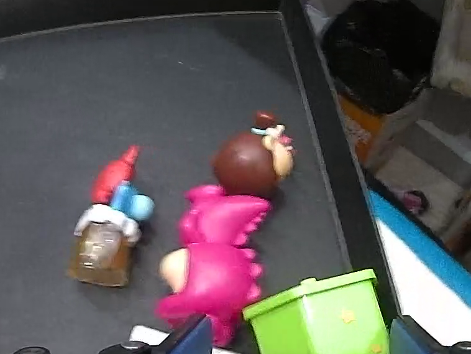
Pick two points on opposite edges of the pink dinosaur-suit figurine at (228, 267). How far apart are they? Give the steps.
Physical span ~ 3.3 cm
Edge pixels: (179, 249), (257, 278)
Span in the image = sqrt((257 - 179)**2 + (278 - 249)**2) = 83 px
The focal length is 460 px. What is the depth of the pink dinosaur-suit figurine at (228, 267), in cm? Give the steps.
Distance from the camera = focal length * physical span / span in the image = 460 * 3.3 / 83 = 18.3 cm
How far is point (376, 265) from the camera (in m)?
0.197
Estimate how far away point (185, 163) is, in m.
0.227
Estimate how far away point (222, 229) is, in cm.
18.4
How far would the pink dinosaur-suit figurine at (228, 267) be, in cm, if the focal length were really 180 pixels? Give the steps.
Distance from the camera = focal length * physical span / span in the image = 180 * 3.3 / 83 = 7.2 cm
